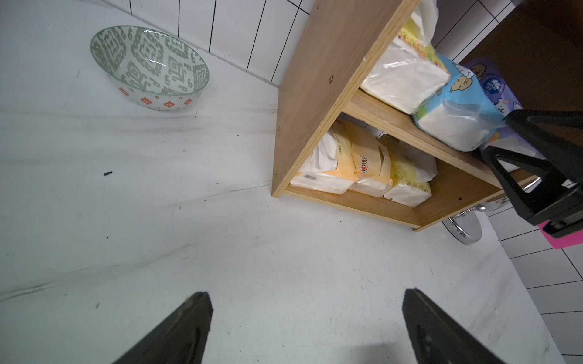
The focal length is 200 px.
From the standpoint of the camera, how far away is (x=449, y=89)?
21.1 cm

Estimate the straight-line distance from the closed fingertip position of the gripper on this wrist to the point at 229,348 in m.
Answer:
0.154

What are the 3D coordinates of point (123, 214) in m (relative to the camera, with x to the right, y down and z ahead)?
(-0.180, 0.030, 0.205)

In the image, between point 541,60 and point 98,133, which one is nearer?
point 98,133

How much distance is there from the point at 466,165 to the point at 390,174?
10.9 centimetres

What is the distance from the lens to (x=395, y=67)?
0.612 feet

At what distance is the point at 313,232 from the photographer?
303mm

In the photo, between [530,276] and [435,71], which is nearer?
[435,71]

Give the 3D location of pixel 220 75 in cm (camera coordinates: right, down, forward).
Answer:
(-14.8, -18.6, 37.5)

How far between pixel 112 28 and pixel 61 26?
0.345 feet

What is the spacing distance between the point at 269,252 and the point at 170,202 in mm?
127

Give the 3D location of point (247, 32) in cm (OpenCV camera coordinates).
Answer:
(-10.5, -27.5, 39.6)

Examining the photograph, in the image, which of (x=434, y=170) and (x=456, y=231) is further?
(x=456, y=231)

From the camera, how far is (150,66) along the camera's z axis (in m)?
0.285

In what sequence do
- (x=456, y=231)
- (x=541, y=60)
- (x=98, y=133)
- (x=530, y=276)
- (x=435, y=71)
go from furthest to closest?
1. (x=530, y=276)
2. (x=456, y=231)
3. (x=541, y=60)
4. (x=98, y=133)
5. (x=435, y=71)

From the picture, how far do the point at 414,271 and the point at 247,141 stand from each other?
358mm

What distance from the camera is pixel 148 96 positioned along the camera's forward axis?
23.0 cm

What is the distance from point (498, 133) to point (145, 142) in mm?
425

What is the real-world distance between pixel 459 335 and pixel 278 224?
23.2 centimetres

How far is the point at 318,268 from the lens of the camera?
0.278 m

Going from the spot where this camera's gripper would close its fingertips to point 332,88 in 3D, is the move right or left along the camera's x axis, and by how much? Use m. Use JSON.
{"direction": "right", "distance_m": 0.030}

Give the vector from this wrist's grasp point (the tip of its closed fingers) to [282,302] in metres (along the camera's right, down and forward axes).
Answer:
(-0.022, 0.079, 0.141)

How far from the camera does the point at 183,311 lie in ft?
0.259

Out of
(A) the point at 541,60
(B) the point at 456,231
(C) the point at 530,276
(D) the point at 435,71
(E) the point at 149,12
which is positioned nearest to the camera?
(D) the point at 435,71

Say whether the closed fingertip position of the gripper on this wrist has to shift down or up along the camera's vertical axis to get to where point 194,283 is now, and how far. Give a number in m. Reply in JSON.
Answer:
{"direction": "down", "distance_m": 0.045}

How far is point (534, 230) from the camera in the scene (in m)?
0.593

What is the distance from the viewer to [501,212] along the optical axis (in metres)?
0.670
